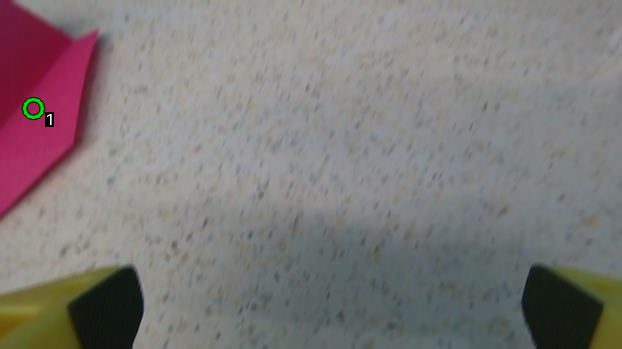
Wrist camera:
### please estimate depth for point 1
Approx. 21.6 centimetres

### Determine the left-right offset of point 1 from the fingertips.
Left 16.1 centimetres

